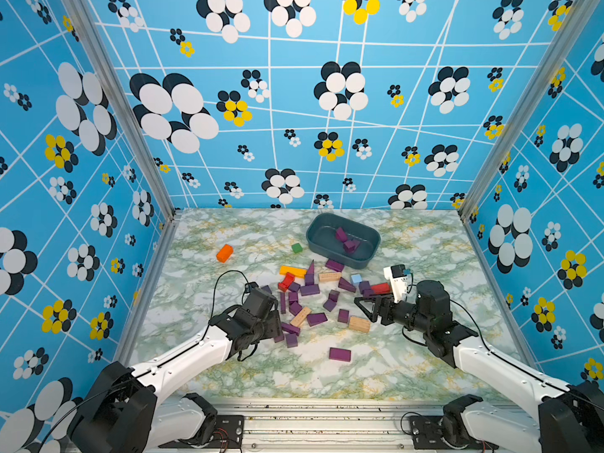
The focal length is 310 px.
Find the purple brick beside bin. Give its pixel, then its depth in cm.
(332, 265), 105.8 cm
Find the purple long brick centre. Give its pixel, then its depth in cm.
(314, 319), 93.7 cm
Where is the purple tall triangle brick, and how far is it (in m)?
(309, 281), 1.012 m
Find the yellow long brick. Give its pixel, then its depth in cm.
(300, 273), 103.1 cm
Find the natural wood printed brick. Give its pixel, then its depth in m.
(325, 277), 1.025 m
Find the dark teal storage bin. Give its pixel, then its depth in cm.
(348, 244), 108.4 cm
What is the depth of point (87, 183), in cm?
79.9
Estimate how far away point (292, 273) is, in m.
1.02
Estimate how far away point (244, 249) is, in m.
1.12
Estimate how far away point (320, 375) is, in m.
0.84
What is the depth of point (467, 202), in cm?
121.0
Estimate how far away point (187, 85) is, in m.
0.89
